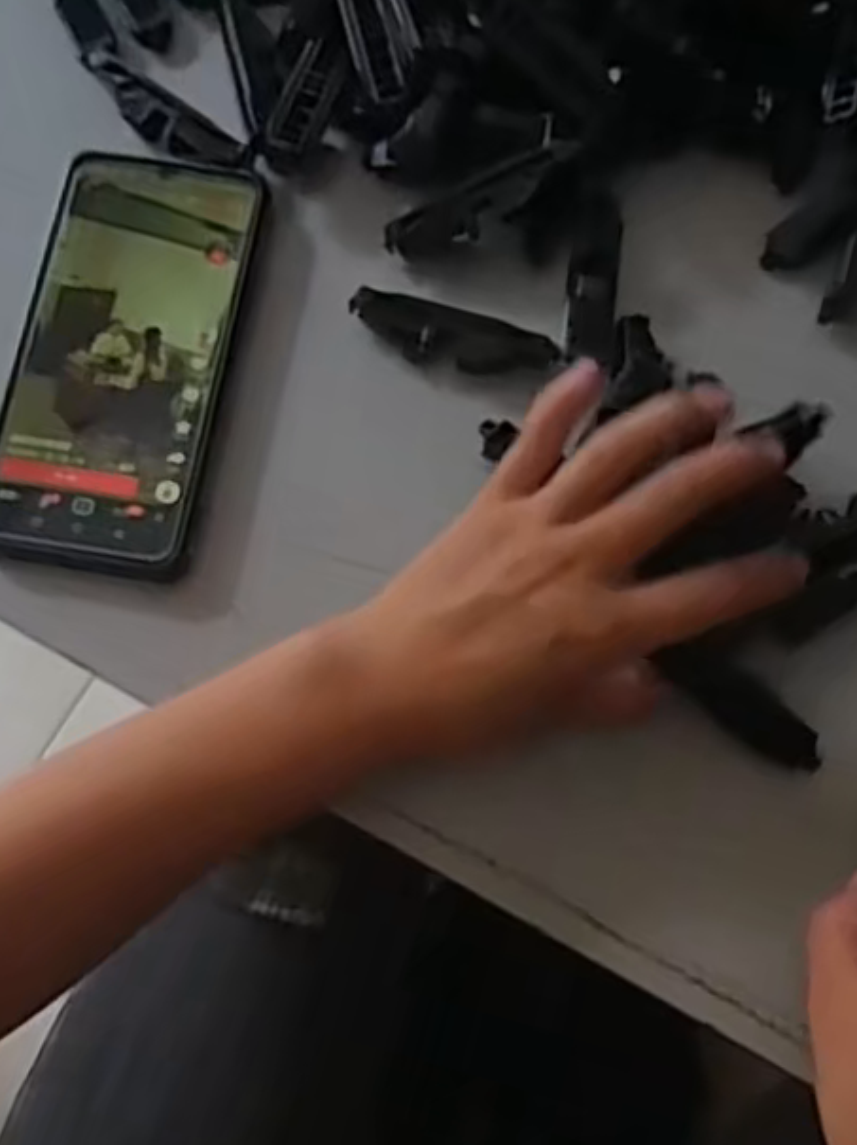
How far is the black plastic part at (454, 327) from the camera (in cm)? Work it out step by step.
Edge pixels: (348, 309), (562, 362)
True size ≈ 8.5 cm
Size in pixels = √((562 - 348)² + (362 - 309)²) = 220 px
Focal length ≈ 1110 px
Distance = focal length · true size / size in pixels = 1110 · 8.5 / 220 = 42.9 cm
